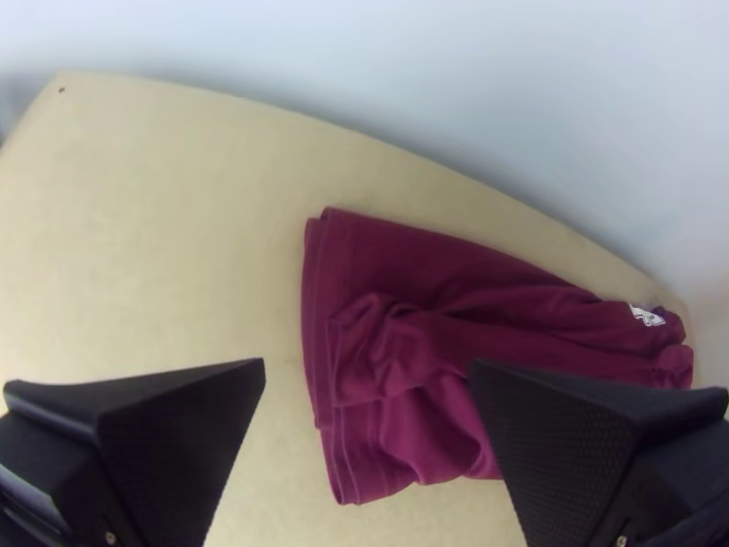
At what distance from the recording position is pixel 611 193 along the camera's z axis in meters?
0.49

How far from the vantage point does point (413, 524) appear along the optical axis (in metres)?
0.18

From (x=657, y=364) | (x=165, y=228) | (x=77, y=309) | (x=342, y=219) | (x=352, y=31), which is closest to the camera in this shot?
(x=77, y=309)

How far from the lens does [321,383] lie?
0.612 feet

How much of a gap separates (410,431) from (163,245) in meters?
0.18

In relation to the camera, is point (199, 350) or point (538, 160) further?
point (538, 160)

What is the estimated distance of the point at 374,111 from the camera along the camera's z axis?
39.9 cm

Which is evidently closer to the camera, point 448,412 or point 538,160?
point 448,412

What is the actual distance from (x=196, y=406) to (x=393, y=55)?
377 millimetres

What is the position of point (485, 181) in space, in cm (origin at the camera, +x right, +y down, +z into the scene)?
(18.5, -14.1, 50.2)

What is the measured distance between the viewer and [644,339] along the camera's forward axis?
361mm

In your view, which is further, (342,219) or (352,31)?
(352,31)

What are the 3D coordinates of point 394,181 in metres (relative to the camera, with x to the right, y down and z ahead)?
(0.025, -0.077, 0.285)

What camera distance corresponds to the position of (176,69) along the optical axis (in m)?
0.33

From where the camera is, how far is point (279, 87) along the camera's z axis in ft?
1.20

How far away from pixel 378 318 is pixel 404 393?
4.7 centimetres

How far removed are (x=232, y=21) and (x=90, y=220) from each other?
260 millimetres

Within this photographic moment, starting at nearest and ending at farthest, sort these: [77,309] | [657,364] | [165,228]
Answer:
1. [77,309]
2. [165,228]
3. [657,364]

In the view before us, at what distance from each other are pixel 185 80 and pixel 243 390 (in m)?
0.41

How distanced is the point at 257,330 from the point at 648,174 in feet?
2.02

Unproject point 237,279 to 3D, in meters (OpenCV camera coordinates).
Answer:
(-0.075, 0.003, 0.198)

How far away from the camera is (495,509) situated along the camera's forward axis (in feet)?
0.66

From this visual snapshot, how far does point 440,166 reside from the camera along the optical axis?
32.1 cm
